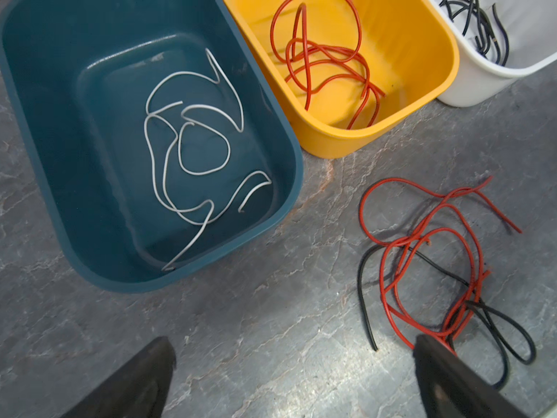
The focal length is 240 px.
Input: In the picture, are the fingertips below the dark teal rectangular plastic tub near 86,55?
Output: yes
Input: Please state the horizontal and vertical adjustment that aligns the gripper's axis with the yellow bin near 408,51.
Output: right by 12.7 centimetres, then up by 11.4 centimetres
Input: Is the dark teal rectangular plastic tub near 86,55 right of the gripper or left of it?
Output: left
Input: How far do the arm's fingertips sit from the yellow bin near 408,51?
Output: approx. 28.9 centimetres
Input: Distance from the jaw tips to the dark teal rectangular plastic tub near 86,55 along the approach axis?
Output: approx. 21.2 centimetres
